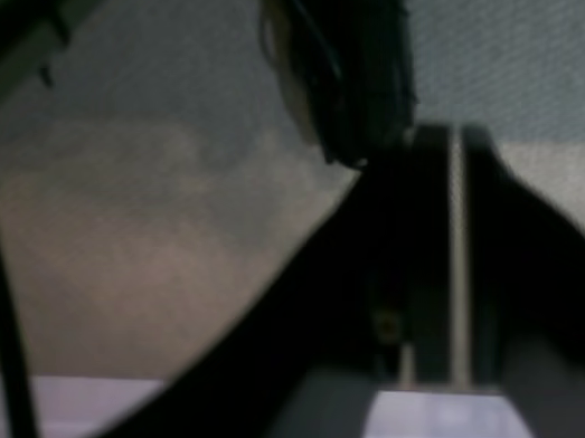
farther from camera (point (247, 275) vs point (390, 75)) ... Point (247, 275).
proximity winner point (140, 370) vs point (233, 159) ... Point (233, 159).
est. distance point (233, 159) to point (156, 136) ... 9.1 centimetres.
